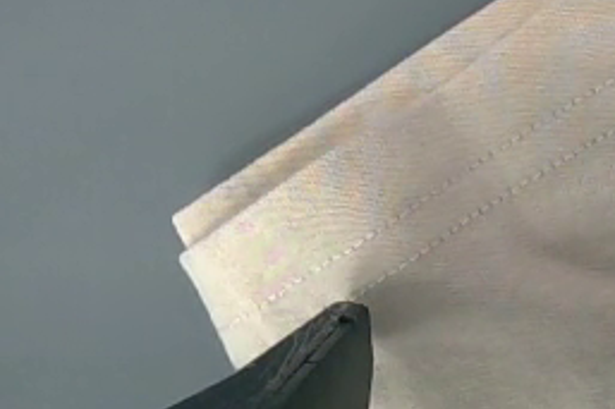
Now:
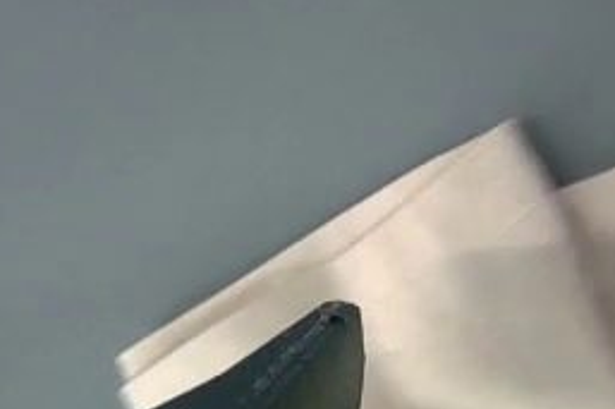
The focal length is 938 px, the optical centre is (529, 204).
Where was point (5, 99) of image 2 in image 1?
out of view
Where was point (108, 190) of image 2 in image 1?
[146, 13]
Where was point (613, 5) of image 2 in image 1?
out of view
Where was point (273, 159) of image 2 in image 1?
out of view
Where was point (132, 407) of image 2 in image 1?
[194, 276]
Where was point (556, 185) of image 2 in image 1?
out of view
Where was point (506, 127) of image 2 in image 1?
out of view
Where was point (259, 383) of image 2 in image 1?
on the gripper
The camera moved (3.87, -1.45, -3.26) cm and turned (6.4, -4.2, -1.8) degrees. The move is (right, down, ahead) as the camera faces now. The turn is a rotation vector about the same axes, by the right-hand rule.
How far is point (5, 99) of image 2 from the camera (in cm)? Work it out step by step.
Match in image 1: out of view, so can't triangulate
Depth by eye ≈ 22.2 cm
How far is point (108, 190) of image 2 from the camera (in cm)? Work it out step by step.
Match in image 1: (146, 13)
Lens distortion: small
With the camera's turn undone = (146, 13) rotated by (-6.4, 4.2, 1.8) degrees = (234, 113)
Shift in x = 234 - 108 = 126 px
Pixels from centre = 234 - 529 = -295 px
Depth = (focal length × move right - pixels from centre × move ahead) / shift = (938 × 3.87 - (-295) × (-3.26)) / 126 = (3630.06 - 961.7) / 126 = 2668.36 / 126 = 21.2 cm
